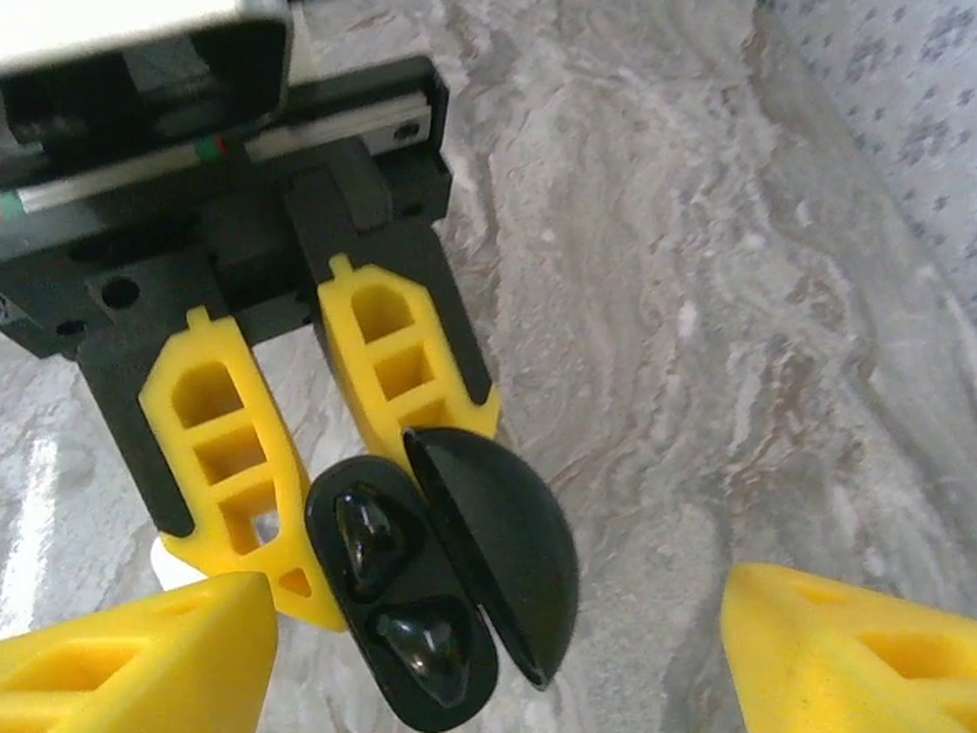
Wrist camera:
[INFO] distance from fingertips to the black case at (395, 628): 1.9 cm
